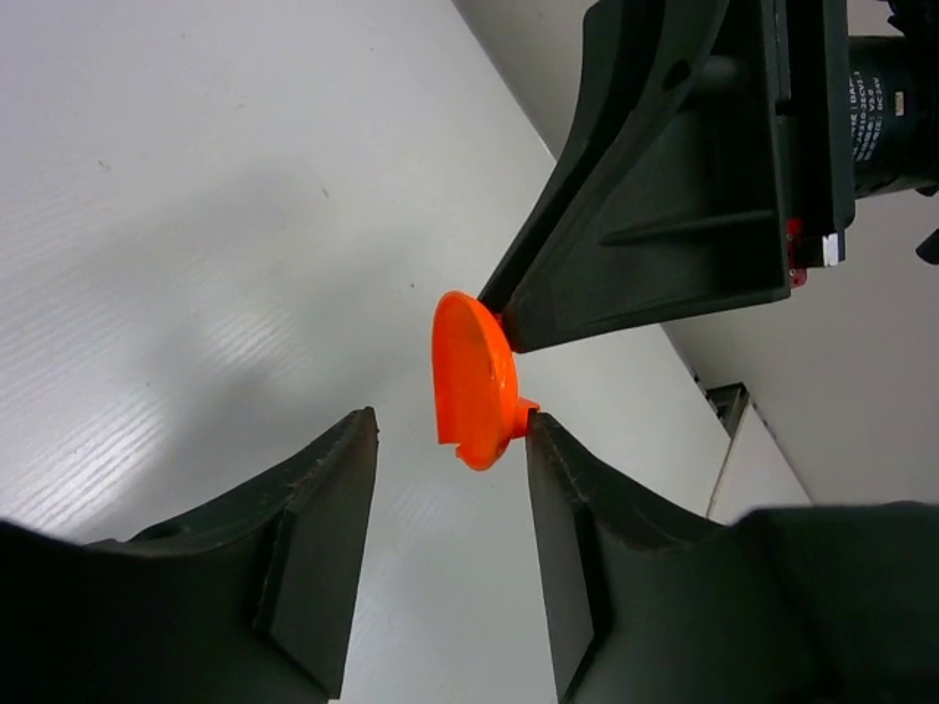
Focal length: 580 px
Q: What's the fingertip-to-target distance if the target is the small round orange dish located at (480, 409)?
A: 0.011 m
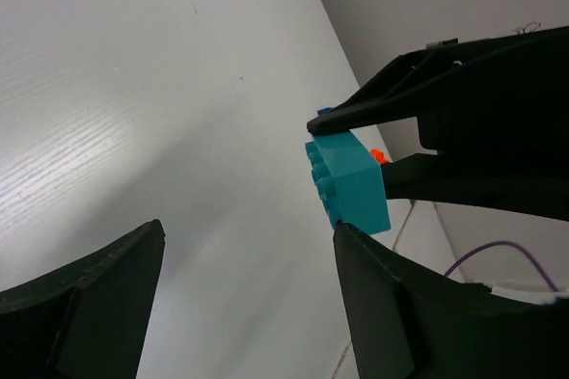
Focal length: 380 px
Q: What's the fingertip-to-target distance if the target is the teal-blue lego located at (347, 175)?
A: 0.046 m
